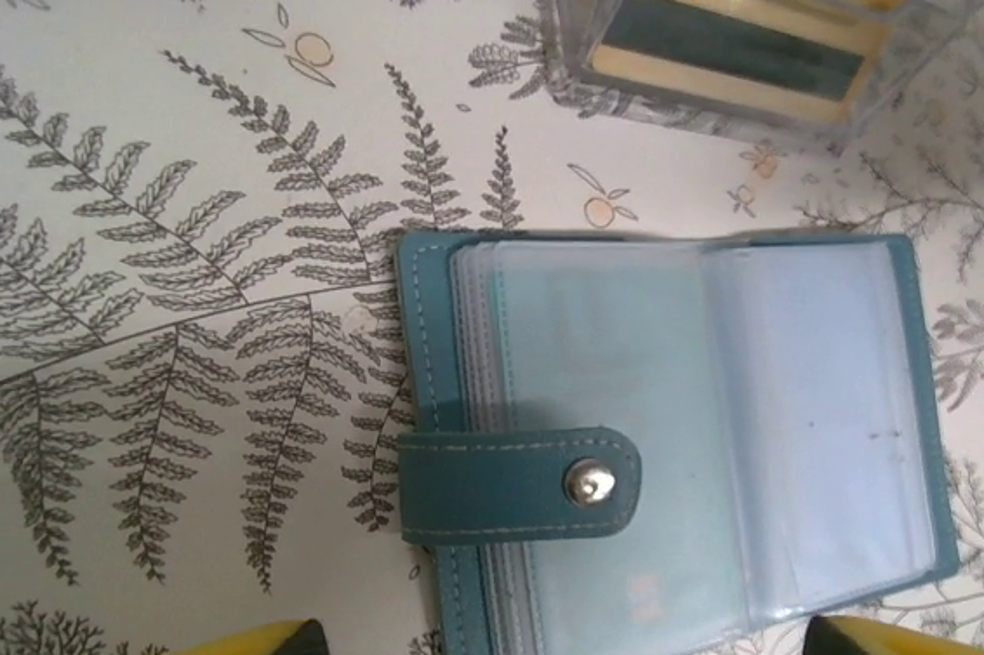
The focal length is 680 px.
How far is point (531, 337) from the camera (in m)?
0.144
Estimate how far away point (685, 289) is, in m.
0.165
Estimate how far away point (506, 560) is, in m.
0.139
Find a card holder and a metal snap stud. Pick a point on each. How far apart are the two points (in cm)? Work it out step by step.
Card holder: at (760, 370), depth ≈ 17.3 cm
Metal snap stud: at (590, 480), depth ≈ 13.0 cm
Offset across the image ≈ 5.1 cm
Depth offset = 17.3 - 13.0 = 4.3 cm
Straight-line distance = √(offset across the image² + depth offset²) = √(5.1² + 4.3²) = 6.7 cm
